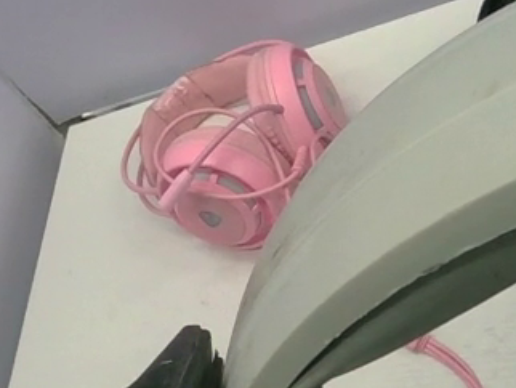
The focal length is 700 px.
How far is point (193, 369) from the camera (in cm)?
11.3
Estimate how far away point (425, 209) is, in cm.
7.8
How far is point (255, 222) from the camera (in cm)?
50.0
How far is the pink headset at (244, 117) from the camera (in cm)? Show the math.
True size ≈ 15.1 cm
Edge pixels: (174, 218), (295, 46)
Size in the image = √((295 − 174)² + (218 − 46)²) = 210 px
Depth = focal length × true size / size in the image = 700 × 15.1 / 210 = 50.3 cm
